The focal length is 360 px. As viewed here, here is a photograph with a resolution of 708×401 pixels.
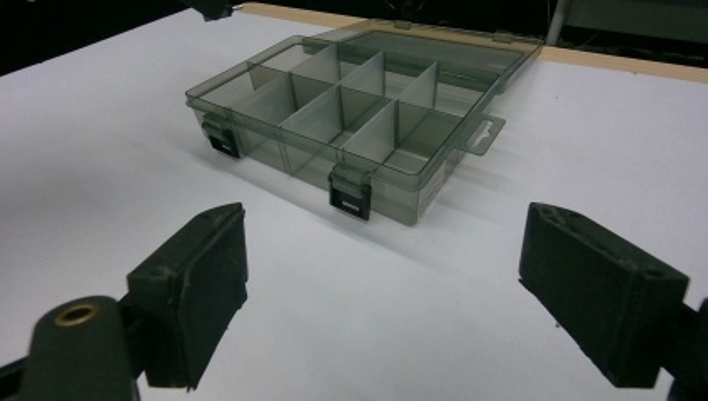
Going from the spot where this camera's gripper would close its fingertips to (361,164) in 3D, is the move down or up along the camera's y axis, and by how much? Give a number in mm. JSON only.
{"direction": "up", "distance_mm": 26}

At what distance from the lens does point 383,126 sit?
23.8cm

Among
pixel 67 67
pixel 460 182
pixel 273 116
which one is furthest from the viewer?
pixel 67 67

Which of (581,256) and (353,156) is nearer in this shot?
(581,256)

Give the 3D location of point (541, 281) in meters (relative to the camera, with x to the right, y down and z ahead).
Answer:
(0.045, 0.019, 0.086)

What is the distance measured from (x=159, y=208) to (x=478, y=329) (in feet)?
0.688

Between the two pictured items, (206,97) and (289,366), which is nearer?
(289,366)

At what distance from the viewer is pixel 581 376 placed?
15.0 centimetres

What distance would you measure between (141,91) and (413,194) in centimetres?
32.7

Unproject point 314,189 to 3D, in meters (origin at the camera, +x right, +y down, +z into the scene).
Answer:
(-0.026, -0.007, 0.244)

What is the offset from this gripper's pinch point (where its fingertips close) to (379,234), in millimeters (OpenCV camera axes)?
(7, 14, 100)

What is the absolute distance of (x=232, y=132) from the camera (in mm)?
258

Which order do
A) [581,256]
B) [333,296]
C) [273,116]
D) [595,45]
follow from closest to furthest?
1. [581,256]
2. [333,296]
3. [273,116]
4. [595,45]

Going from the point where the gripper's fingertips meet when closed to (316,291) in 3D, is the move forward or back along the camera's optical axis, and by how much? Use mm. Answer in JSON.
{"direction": "forward", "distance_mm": 76}

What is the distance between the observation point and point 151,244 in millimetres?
219

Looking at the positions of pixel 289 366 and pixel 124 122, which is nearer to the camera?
pixel 289 366

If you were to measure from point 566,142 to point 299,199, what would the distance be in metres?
0.194

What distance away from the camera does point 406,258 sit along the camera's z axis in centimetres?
19.9

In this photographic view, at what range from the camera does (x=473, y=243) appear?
203mm

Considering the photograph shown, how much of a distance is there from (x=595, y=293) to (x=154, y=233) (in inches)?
9.13

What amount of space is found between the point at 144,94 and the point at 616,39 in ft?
6.494

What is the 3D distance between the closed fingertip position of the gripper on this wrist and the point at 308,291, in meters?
0.092

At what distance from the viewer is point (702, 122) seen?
26.2 centimetres

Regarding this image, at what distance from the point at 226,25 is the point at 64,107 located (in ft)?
0.760

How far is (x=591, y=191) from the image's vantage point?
0.224m

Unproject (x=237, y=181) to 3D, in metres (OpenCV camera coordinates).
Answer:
(-0.081, -0.013, 0.256)

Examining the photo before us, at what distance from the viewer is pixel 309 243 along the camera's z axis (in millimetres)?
212
